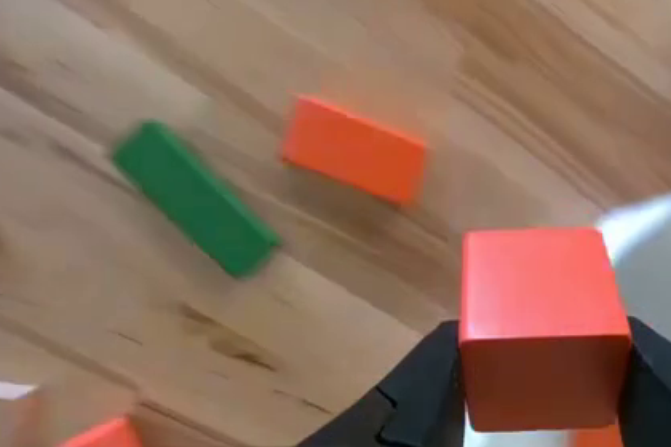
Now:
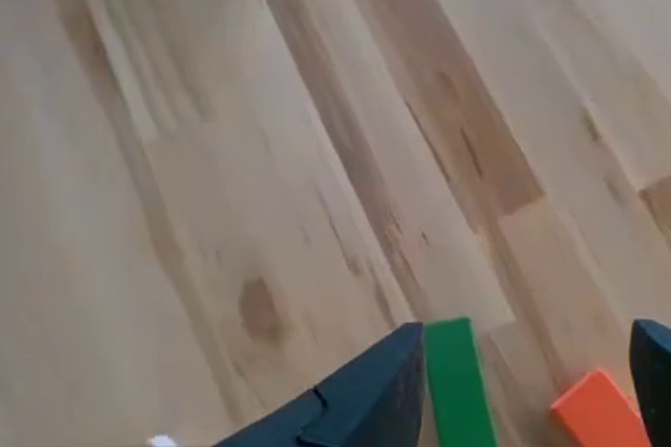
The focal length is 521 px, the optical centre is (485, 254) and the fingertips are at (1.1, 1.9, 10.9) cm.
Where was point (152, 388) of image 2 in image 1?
out of view
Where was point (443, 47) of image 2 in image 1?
out of view
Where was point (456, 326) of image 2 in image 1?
[146, 136]
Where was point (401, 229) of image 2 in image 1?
[29, 69]
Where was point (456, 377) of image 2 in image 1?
[175, 181]
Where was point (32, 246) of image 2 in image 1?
out of view
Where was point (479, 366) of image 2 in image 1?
[194, 164]
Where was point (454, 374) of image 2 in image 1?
[171, 180]
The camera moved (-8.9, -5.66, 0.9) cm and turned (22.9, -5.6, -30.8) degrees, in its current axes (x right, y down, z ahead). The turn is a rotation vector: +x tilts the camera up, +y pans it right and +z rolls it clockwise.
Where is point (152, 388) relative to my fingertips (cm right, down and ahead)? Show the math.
Match in image 1: out of view, so can't triangulate
Depth ≈ 23.4 cm
Right of the camera ≈ -15.2 cm
Down from the camera ≈ 6.1 cm
Offset = (right, down, depth) − fingertips = (-15.2, 6.1, 23.4) − (1.1, 1.9, 10.9) = (-16.3, 4.2, 12.5) cm
Is that point where the fingertips would close? no
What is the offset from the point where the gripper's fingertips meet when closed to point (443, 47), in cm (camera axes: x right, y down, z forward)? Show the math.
Match in image 1: out of view, so can't triangulate
Depth ≈ 28.9 cm
Right of the camera = (x − centre x) × depth ÷ focal length = (443 − 485) × 28.9 ÷ 521 = -2.3 cm
Down from the camera = (y − centre y) × depth ÷ focal length = (47 − 254) × 28.9 ÷ 521 = -11.5 cm
Offset = (right, down, depth) − fingertips = (-2.3, -11.5, 28.9) − (1.1, 1.9, 10.9) = (-3.4, -13.4, 18.0) cm
Is that point where the fingertips would close? no
